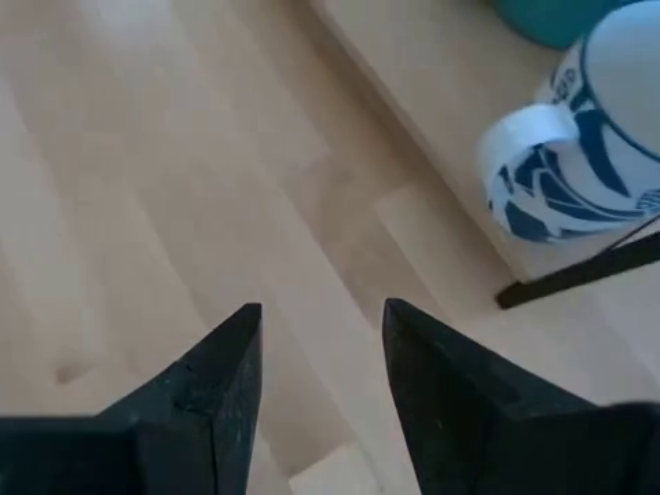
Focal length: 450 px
1. Which way should I jog the tool to line it up with the patterned mug seen at (611, 124), left or right?
Going by the photo, right.
2. How far past the fingertips, in the pointing direction, is the patterned mug seen at (611, 124)?
Around 0.078 m forward.
